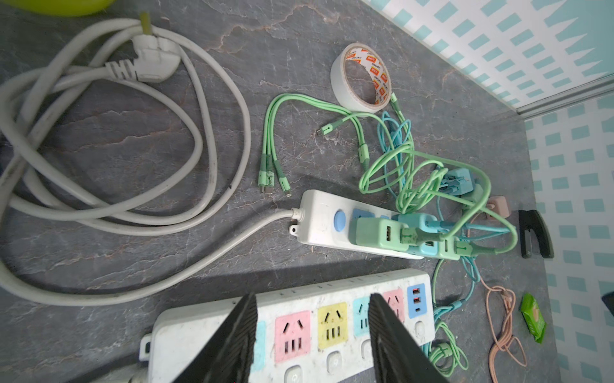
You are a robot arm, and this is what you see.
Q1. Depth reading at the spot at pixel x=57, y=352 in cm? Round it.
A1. It's roughly 14 cm from the lens.

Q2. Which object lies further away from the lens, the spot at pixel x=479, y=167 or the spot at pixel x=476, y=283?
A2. It would be the spot at pixel x=479, y=167.

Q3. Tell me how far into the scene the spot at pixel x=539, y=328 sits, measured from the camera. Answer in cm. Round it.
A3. 45 cm.

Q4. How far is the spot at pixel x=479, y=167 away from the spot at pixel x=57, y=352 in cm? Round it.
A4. The distance is about 62 cm.

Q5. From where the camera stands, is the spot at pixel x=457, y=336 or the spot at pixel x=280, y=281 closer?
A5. The spot at pixel x=280, y=281 is nearer.

